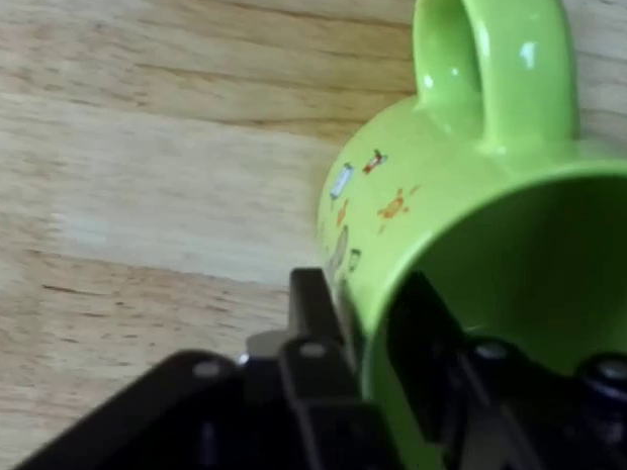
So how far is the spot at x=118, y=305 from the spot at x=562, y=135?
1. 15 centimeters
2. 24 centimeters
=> 1. 15 centimeters
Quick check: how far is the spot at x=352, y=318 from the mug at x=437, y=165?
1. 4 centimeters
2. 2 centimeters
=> 1. 4 centimeters
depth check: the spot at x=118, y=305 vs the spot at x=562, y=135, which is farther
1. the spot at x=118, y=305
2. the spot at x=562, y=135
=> 1. the spot at x=118, y=305
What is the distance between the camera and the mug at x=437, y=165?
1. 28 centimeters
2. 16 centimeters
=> 2. 16 centimeters
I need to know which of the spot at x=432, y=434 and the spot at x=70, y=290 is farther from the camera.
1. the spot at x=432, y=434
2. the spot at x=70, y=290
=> 2. the spot at x=70, y=290
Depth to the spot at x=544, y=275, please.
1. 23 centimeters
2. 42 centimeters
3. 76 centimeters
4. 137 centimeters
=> 1. 23 centimeters
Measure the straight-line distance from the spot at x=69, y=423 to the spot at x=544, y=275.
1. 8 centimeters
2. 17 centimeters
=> 2. 17 centimeters
